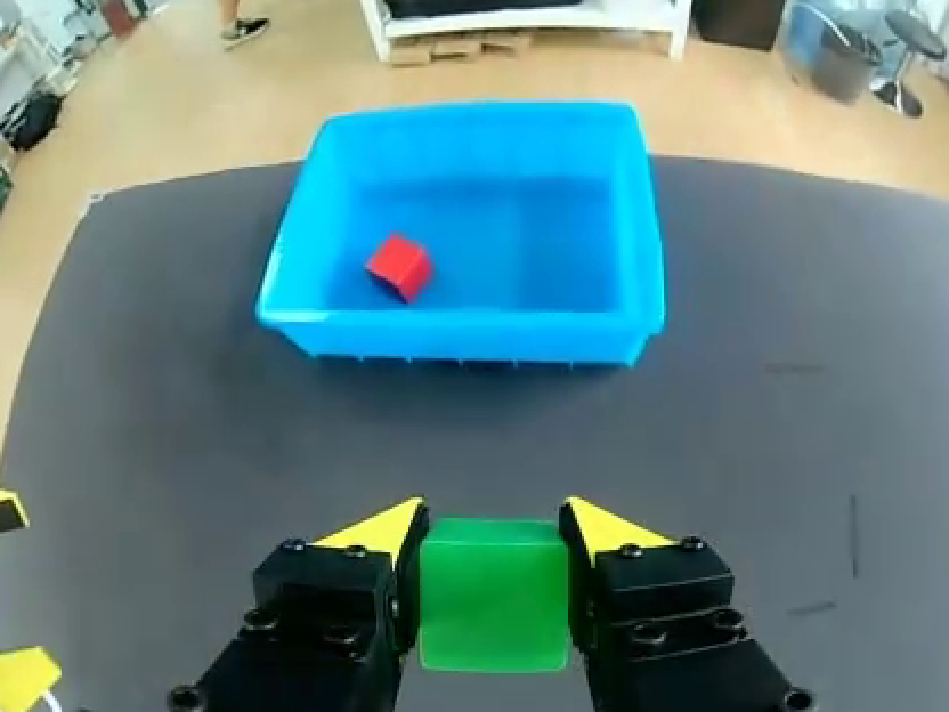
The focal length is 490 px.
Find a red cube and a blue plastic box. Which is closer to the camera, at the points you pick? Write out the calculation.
Red cube: pixel (402, 268), depth ≈ 30.3 cm
Blue plastic box: pixel (528, 201), depth ≈ 35.4 cm
Depths: 30.3 < 35.4
Answer: red cube
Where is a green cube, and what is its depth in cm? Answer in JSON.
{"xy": [493, 576], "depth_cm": 9.5}
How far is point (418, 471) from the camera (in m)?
0.280
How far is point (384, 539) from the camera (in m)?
0.092
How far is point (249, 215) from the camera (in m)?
0.378
